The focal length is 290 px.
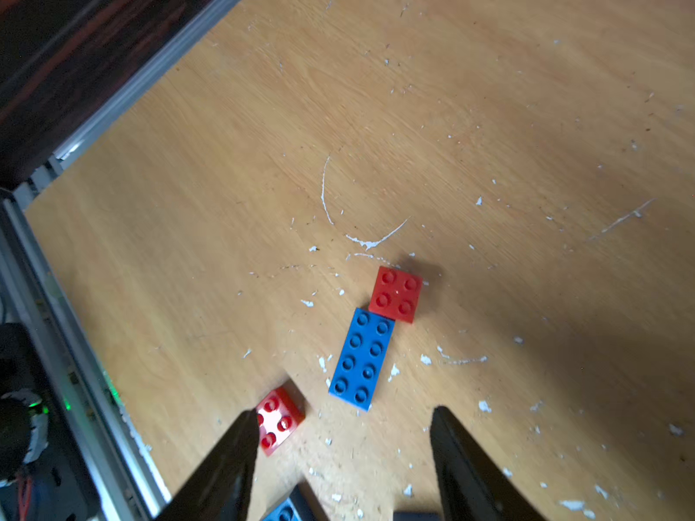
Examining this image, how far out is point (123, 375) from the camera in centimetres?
26.4

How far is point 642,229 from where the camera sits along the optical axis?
226 mm

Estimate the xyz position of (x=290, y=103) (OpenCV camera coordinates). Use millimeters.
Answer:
(-60, -153, 301)

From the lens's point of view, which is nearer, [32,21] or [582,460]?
[582,460]

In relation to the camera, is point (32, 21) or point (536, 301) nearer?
point (536, 301)

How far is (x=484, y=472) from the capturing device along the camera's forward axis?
0.218ft

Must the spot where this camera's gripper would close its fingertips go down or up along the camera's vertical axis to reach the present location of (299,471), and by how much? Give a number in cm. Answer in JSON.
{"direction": "down", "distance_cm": 10.1}

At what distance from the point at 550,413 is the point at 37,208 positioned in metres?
0.54

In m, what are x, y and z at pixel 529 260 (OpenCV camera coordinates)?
(0.141, 0.000, 0.233)

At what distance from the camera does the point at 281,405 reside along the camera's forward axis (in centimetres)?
21.8

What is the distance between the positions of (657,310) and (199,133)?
42.4 cm

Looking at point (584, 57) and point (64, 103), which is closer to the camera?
point (584, 57)

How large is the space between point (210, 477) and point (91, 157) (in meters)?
0.41

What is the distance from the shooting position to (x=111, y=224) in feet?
1.00

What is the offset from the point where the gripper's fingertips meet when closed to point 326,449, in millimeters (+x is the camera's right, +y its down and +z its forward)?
(-14, 85, 129)

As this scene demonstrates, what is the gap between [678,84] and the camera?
0.807ft

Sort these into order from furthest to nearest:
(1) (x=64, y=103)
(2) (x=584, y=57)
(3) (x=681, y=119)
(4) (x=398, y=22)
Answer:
(1) (x=64, y=103) → (4) (x=398, y=22) → (2) (x=584, y=57) → (3) (x=681, y=119)

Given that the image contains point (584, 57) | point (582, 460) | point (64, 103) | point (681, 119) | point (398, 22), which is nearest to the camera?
point (582, 460)

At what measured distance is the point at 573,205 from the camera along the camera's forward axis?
0.24 meters

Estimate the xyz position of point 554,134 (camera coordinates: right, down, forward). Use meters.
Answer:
(0.173, -0.099, 0.251)

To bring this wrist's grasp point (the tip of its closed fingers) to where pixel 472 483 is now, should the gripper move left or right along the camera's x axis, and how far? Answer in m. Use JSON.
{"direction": "right", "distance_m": 0.031}

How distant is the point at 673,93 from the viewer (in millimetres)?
245

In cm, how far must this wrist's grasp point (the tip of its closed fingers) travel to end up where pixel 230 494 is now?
3.5

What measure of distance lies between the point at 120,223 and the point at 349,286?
25.6cm

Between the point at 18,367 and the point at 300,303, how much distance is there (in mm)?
284

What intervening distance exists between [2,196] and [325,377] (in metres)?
0.48

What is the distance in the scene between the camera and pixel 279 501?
8.60 inches
